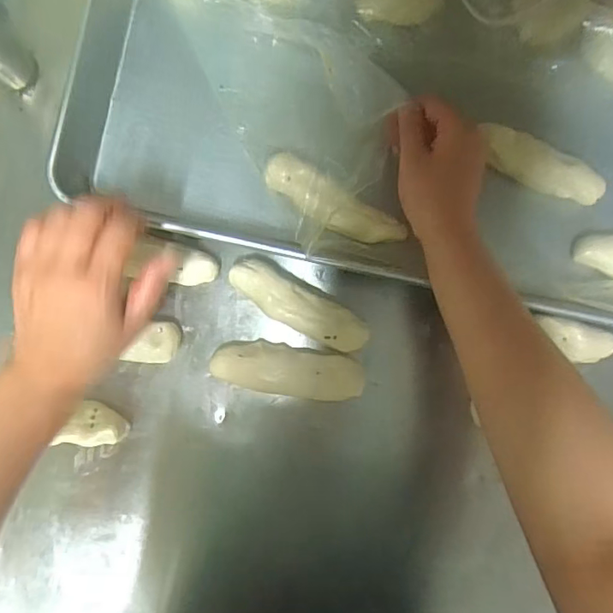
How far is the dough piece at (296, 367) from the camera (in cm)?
42.4
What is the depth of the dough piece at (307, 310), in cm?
43.0
